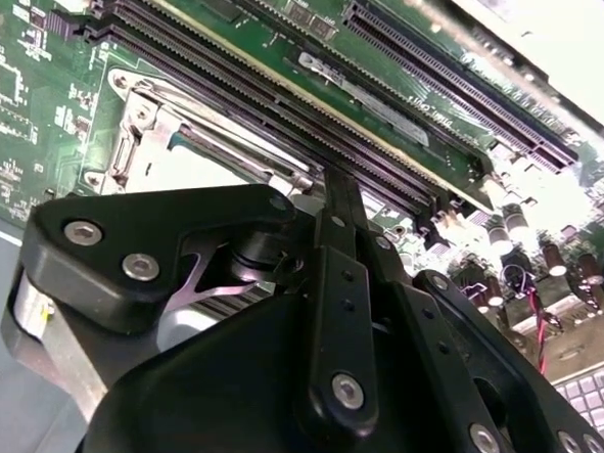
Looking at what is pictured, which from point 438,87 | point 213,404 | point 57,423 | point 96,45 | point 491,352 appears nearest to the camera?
point 213,404

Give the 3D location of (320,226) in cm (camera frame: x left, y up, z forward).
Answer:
(-0.5, 0.0, 11.6)

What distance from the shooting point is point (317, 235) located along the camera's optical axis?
112mm

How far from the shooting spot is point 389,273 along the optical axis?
112mm

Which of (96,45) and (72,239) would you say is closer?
(72,239)

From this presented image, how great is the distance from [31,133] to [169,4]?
117 millimetres

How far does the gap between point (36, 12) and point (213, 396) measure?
0.493 feet

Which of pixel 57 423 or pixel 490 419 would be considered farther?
pixel 57 423

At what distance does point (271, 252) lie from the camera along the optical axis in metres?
0.112

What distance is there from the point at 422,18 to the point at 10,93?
0.163 meters

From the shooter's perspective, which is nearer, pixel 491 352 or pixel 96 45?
pixel 491 352

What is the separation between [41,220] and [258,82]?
0.089m

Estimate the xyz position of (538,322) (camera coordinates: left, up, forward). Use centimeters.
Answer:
(-9.4, -3.8, 16.1)

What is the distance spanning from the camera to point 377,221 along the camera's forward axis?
17.7 cm

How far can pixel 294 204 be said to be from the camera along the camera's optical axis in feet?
0.440

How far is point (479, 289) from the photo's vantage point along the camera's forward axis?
0.584ft

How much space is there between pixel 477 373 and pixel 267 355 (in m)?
0.060

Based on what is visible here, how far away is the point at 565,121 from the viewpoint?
134mm

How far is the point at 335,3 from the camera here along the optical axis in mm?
122

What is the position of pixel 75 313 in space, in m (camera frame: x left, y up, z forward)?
(0.041, -0.016, 0.073)

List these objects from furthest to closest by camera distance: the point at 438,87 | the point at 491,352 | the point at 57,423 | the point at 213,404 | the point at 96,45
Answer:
the point at 57,423 > the point at 96,45 > the point at 438,87 > the point at 491,352 > the point at 213,404

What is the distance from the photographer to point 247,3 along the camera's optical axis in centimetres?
12.2

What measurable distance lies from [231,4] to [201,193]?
0.059 m
